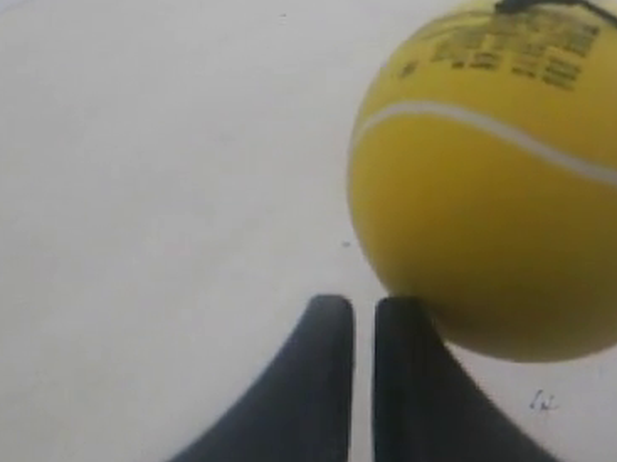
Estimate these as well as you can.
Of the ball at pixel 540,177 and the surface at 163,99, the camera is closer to the ball at pixel 540,177.
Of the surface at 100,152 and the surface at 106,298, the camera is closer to the surface at 106,298.
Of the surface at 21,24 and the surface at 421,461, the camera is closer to the surface at 421,461.
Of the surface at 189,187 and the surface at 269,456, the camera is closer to the surface at 269,456.
